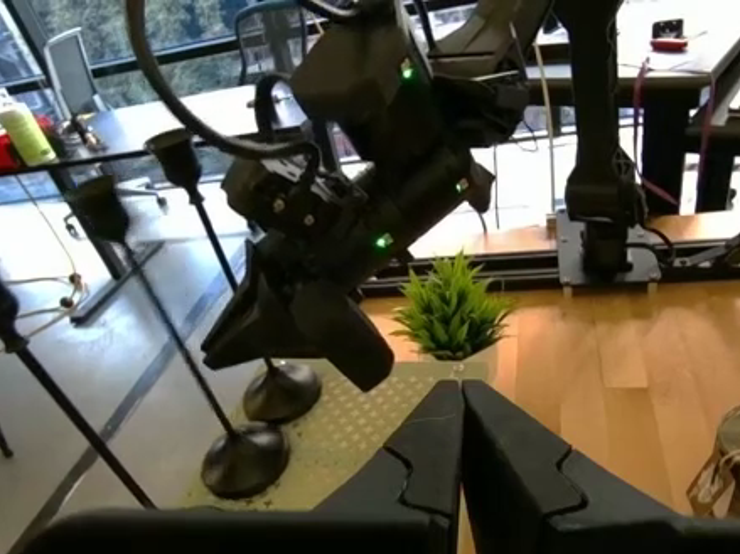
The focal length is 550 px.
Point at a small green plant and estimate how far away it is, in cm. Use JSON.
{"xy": [452, 319], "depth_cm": 55.2}
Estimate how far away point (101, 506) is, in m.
1.76
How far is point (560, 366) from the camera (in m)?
0.64
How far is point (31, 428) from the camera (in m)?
2.15
